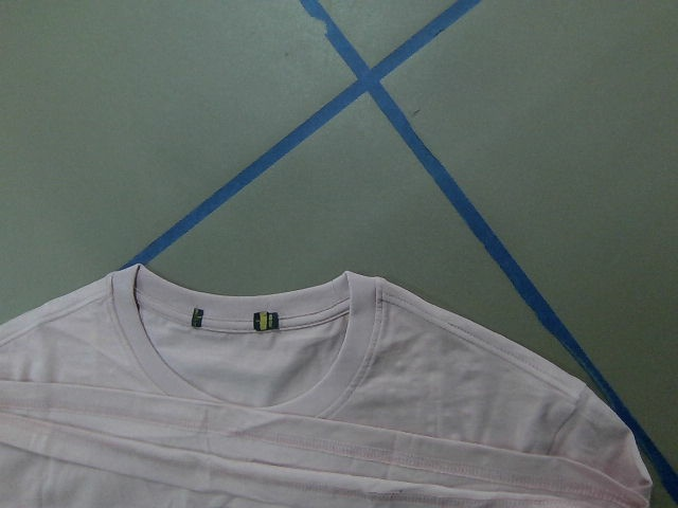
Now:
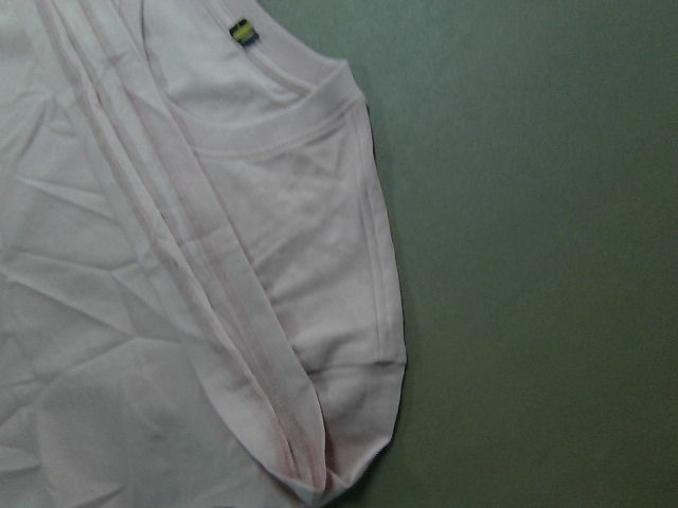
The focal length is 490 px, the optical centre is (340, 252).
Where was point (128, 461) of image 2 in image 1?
out of view
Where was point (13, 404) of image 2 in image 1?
out of view
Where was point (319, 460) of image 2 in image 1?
out of view
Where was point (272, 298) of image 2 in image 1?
out of view
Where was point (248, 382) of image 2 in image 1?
out of view
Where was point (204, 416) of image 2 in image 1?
out of view
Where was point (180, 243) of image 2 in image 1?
out of view
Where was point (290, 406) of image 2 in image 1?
out of view
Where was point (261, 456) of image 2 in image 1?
out of view
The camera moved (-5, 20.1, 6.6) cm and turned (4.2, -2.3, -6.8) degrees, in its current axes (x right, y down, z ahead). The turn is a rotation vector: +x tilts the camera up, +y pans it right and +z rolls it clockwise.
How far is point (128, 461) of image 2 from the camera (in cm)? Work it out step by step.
Same point in image 1: out of view, so can't triangulate
Depth ≈ 24.5 cm
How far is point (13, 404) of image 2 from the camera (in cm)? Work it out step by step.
Same point in image 1: out of view, so can't triangulate
Depth ≈ 26.7 cm
